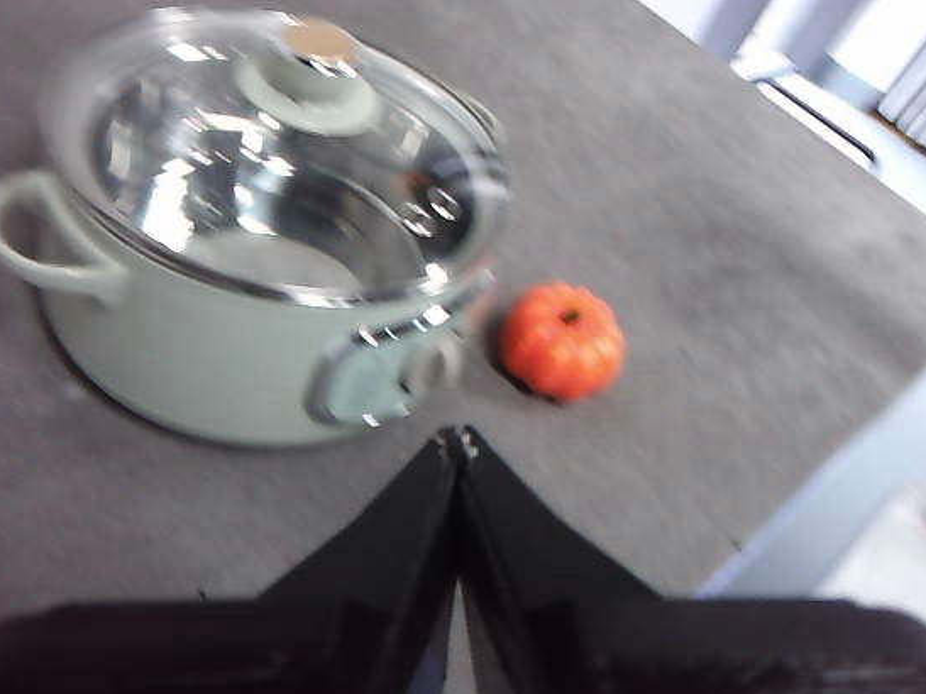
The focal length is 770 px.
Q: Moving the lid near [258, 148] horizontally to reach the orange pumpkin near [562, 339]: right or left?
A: right
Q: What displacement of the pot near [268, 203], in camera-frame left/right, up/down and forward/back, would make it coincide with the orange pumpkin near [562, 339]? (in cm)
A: 19.1 centimetres to the right, then 8.8 centimetres down, then 1.1 centimetres back
